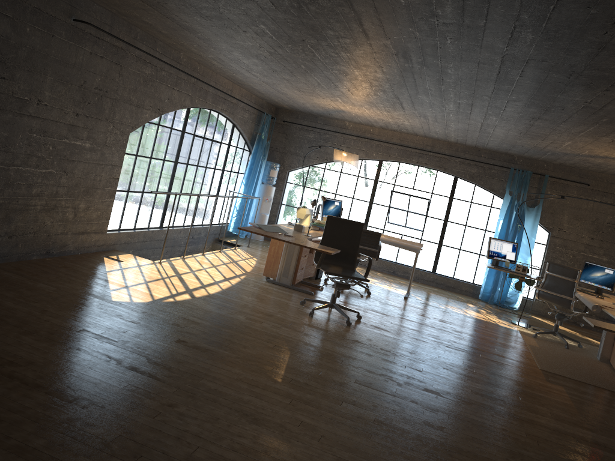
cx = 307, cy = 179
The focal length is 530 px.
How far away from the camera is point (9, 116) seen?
4432 millimetres

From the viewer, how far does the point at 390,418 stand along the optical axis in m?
3.36

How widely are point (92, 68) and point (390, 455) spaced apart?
14.3ft

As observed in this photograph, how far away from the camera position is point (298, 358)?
405 cm

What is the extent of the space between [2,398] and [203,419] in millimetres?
978

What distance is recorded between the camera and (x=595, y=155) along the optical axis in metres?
7.05

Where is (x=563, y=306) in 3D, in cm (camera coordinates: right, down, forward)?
(327, 163, 676)

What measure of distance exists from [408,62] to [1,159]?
3.52 meters

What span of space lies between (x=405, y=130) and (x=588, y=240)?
3.47 metres

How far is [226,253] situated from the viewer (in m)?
7.73

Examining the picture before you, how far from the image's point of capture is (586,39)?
10.0ft

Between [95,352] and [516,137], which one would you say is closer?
[95,352]

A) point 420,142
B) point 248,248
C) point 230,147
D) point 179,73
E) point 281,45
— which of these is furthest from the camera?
point 230,147

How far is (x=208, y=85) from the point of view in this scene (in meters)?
7.22

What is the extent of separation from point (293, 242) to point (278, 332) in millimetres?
838

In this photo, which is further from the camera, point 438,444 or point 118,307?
point 118,307

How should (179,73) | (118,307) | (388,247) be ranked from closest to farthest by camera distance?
(118,307) < (179,73) < (388,247)

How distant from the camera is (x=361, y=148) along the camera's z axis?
9.71 metres

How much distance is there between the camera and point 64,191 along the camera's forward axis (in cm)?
525

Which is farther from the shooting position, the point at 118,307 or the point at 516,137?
the point at 516,137

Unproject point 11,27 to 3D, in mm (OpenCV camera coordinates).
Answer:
(-2377, -1213, 4252)

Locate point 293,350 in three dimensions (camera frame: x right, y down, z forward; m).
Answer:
(-0.11, 1.36, 4.22)

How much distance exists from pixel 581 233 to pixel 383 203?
14.5 metres
